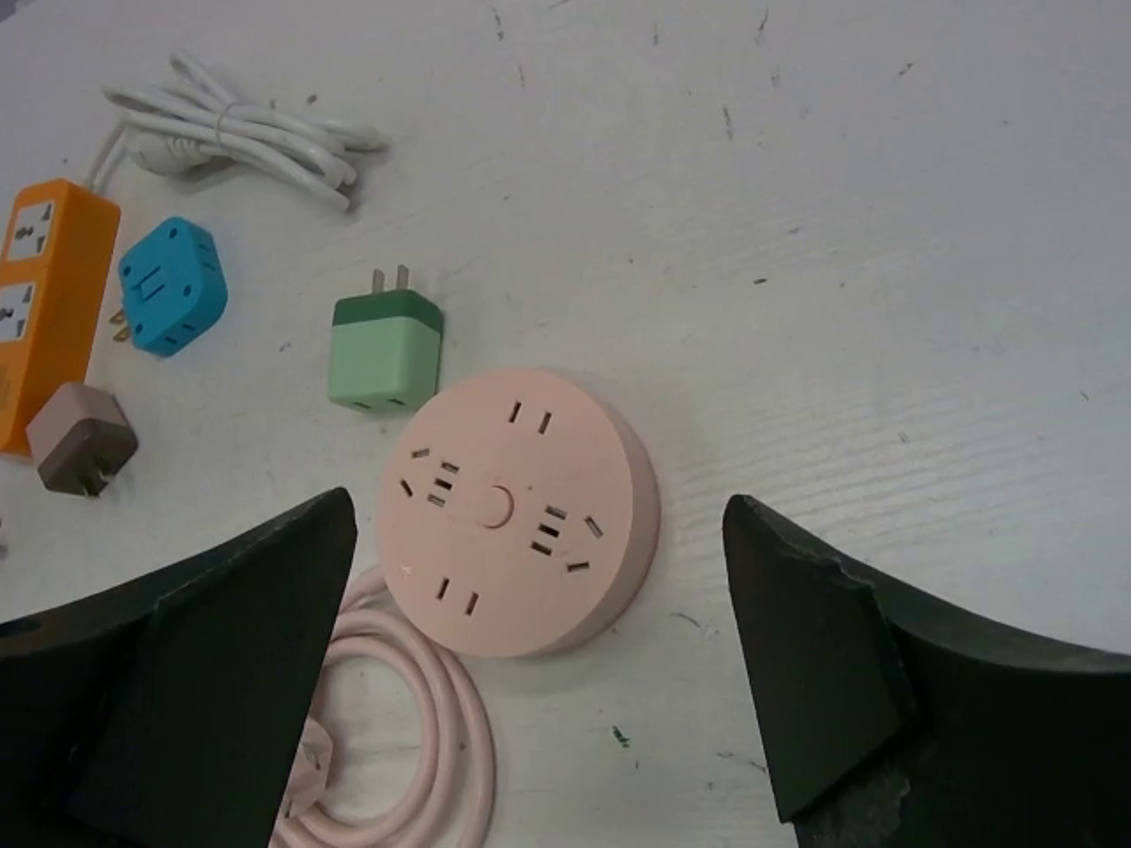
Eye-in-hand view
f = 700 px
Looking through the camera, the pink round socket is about 23.5 centimetres away.
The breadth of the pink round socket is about 10.3 centimetres.
